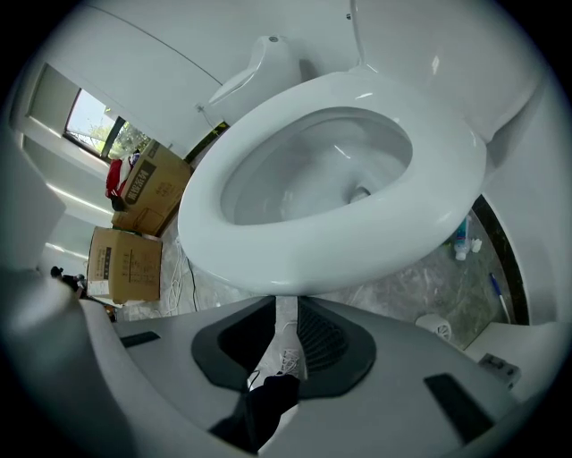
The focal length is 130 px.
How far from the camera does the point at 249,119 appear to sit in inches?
7.57

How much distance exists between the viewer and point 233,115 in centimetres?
70.8

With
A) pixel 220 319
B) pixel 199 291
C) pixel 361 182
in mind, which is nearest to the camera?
pixel 220 319

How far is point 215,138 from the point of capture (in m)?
1.317

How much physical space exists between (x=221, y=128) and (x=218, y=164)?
1661 mm

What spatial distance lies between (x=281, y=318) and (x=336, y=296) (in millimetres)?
249

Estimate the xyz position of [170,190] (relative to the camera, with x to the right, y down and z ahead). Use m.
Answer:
(-0.987, -0.347, 0.925)

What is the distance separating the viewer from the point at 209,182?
17.2 cm

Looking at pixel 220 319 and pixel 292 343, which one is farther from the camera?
pixel 292 343

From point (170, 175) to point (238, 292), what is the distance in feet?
3.414

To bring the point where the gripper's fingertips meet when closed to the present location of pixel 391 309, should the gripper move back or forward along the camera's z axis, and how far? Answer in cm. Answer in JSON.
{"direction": "forward", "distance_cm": 25.5}

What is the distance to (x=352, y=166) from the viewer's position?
12.80 inches

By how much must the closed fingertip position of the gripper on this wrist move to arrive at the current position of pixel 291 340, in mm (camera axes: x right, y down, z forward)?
(31, 365, 329)

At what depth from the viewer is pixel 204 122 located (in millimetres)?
1131

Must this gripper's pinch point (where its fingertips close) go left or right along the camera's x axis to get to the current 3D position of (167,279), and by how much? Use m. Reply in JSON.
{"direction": "left", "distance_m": 1.005}

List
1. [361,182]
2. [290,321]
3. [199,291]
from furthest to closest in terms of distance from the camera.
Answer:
[199,291]
[290,321]
[361,182]

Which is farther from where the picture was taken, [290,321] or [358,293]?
[290,321]

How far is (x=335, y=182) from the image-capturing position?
35.1cm

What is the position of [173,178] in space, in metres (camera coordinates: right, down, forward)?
(-0.909, -0.432, 0.874)

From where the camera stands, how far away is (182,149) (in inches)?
48.85

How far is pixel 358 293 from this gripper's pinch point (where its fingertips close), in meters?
0.451

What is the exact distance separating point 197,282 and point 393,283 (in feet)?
3.342

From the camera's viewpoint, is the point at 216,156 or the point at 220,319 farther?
the point at 216,156

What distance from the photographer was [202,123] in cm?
112.7

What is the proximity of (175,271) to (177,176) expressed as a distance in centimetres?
78.5

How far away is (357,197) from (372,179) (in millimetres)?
80

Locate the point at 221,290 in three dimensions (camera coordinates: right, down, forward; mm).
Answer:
(-351, 322, 664)
